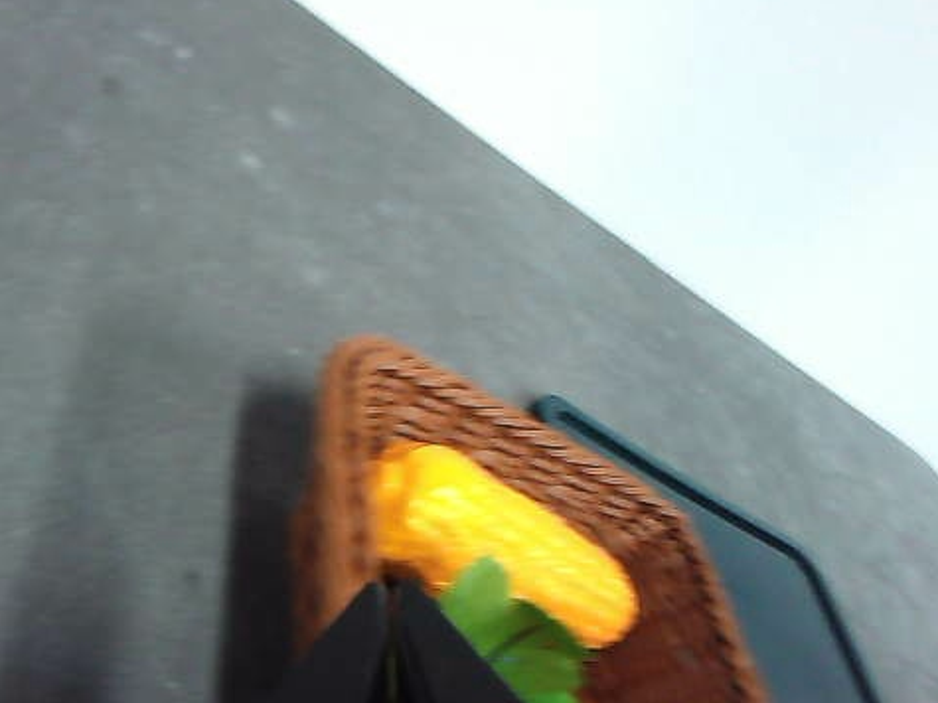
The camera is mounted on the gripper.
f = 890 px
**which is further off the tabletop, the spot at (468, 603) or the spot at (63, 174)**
the spot at (468, 603)

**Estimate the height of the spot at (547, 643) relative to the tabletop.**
72 mm

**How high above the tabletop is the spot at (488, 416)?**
63 mm

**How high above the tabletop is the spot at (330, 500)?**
63 mm

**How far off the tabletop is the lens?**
219 mm

